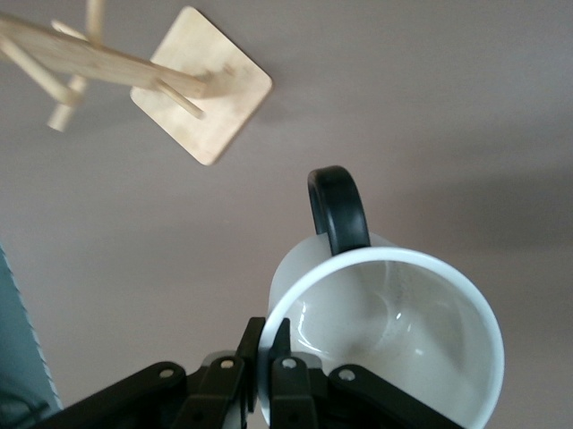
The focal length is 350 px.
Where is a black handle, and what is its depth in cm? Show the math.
Pixel: (338, 216)
Edges: (326, 167), (347, 250)
Size in pixels = √((347 − 326)² + (250 − 167)²) = 86 px
Real size ≈ 3.5 cm
Distance = focal length × real size ÷ size in pixels = 350 × 3.5 ÷ 86 = 14.2 cm
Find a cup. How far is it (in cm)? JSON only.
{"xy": [379, 306], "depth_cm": 19.1}
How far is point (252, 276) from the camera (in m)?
0.56
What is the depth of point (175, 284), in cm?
58.9
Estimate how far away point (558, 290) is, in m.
0.47
